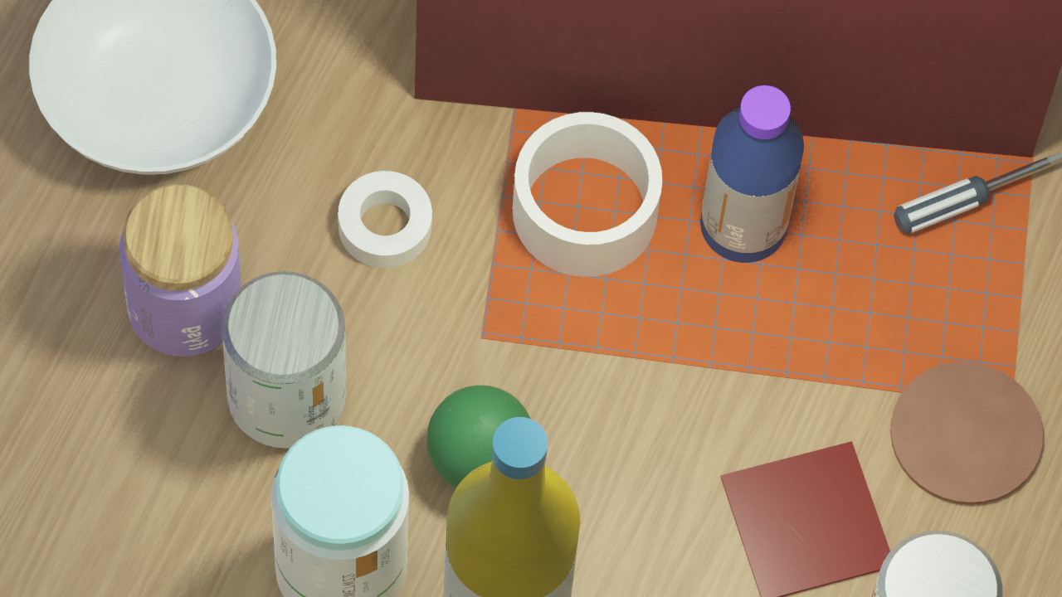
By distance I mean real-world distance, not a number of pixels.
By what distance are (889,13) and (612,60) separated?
0.189 m

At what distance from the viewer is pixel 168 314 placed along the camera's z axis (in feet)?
8.450

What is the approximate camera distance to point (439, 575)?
101.73 inches

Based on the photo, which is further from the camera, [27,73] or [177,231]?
[27,73]

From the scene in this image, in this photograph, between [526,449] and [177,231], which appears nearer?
[526,449]

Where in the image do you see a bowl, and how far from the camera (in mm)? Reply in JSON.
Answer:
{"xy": [152, 78], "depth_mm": 2714}

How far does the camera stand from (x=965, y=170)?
271.1 centimetres

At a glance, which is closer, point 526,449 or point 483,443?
point 526,449

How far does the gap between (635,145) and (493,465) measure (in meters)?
0.397

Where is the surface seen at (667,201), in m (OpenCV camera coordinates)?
(0.087, -0.062, 2.694)

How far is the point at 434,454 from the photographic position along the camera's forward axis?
2571mm

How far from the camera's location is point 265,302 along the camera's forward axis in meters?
2.535

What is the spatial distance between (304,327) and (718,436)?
0.920 ft

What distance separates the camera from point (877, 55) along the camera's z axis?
2.610 m

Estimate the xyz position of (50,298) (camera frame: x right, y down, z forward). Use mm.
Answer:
(-303, 0, 2652)

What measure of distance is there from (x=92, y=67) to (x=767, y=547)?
537 millimetres

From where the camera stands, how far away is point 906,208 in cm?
267.8

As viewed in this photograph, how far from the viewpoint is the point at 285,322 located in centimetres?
253.0
